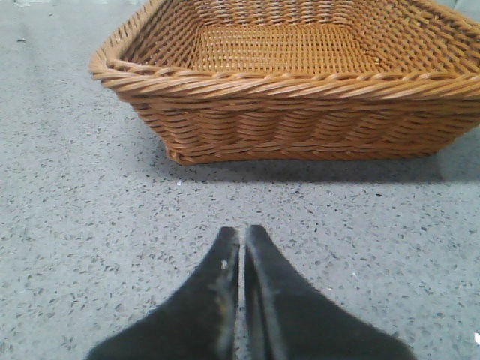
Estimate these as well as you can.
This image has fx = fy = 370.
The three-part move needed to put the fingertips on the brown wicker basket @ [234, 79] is 0.1 cm to the left, 4.9 cm up and 7.8 cm forward.
